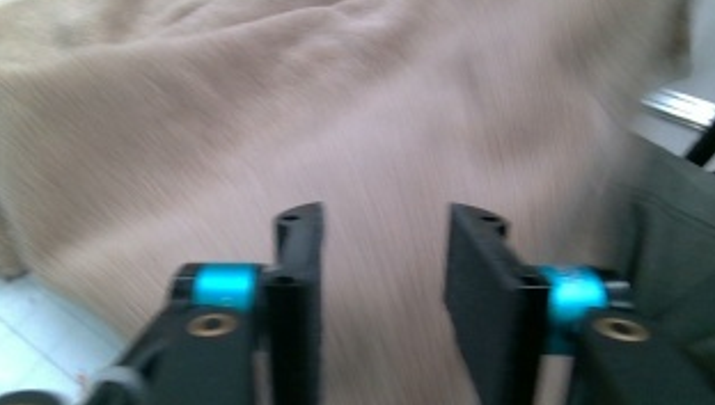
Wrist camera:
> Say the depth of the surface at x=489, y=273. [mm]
Approximately 91 millimetres
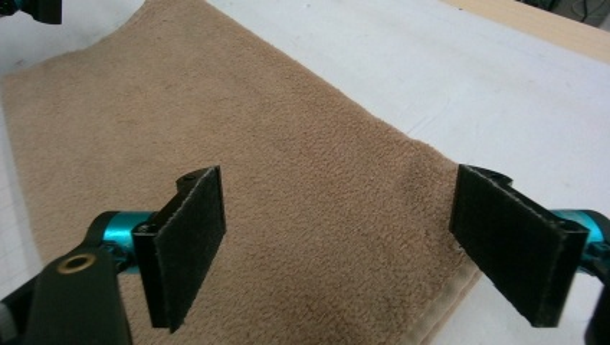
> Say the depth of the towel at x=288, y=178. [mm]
Approximately 169 millimetres
